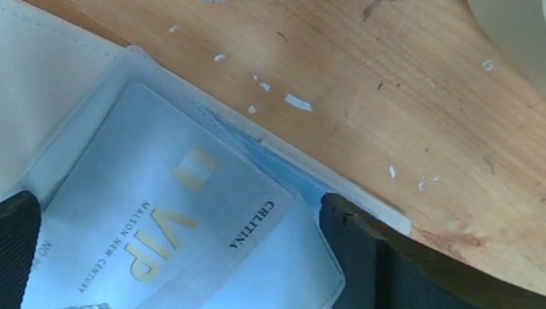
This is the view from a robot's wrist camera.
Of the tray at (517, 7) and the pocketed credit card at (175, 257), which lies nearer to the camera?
the tray

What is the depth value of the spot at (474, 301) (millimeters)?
78 mm

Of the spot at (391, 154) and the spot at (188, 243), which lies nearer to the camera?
the spot at (188, 243)

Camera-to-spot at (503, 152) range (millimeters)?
171 mm

